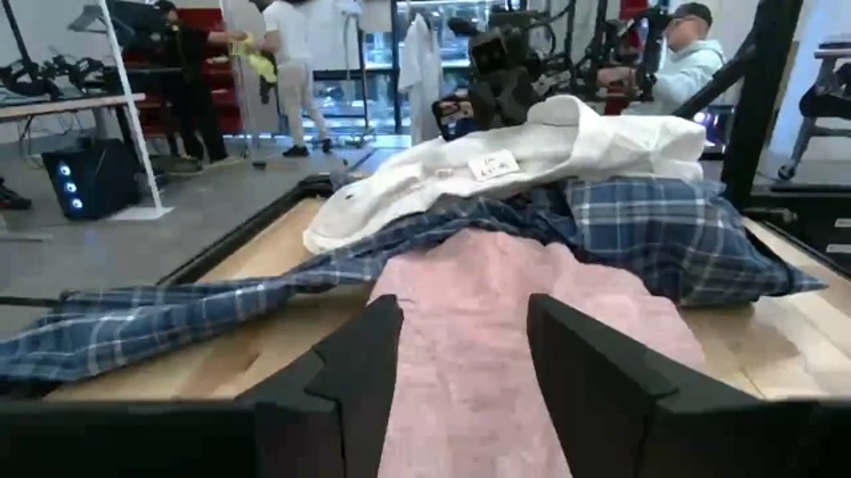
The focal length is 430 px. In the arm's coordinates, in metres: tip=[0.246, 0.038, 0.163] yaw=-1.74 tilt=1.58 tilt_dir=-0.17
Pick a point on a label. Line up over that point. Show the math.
Label: pixel (495, 165)
Going straight down, the gripper lands: below the picture
Gap right in the picture ≈ 0.068 m
Gap up in the picture ≈ 0.433 m
Picture right, in the arm's axes = (cos(yaw), sin(yaw)) = (cos(-1.74), sin(-1.74)) = (-0.168, -0.986)
Picture up, in the arm's axes = (-sin(yaw), cos(yaw)) = (0.986, -0.168)
Move = gap right * picture right + gap up * picture up = 0.068 * (-0.168, -0.986) + 0.433 * (0.986, -0.168) = (0.416, -0.140) m
Target = tip + move = (0.246, 0.038) + (0.416, -0.140) = (0.662, -0.102) m
Length of the move = sqrt(0.416^2 + (-0.140)^2) = 0.439 m
Lined up before moving (within 0.02 m)? 0.439 >= 0.02, so no
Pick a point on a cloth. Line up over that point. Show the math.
Cloth: pixel (551, 150)
Going straight down, the gripper lands: below the picture
Gap right in the picture ≈ 0.130 m
Gap up in the picture ≈ 0.414 m
Picture right, in the arm's axes = (cos(yaw), sin(yaw)) = (cos(-1.74), sin(-1.74)) = (-0.168, -0.986)
Picture up, in the arm's axes = (-sin(yaw), cos(yaw)) = (0.986, -0.168)
Move = gap right * picture right + gap up * picture up = 0.130 * (-0.168, -0.986) + 0.414 * (0.986, -0.168) = (0.386, -0.198) m
Target = tip + move = (0.246, 0.038) + (0.386, -0.198) = (0.632, -0.160) m
Length of the move = sqrt(0.386^2 + (-0.198)^2) = 0.434 m
Lined up before moving (within 0.02 m)? 0.434 >= 0.02, so no
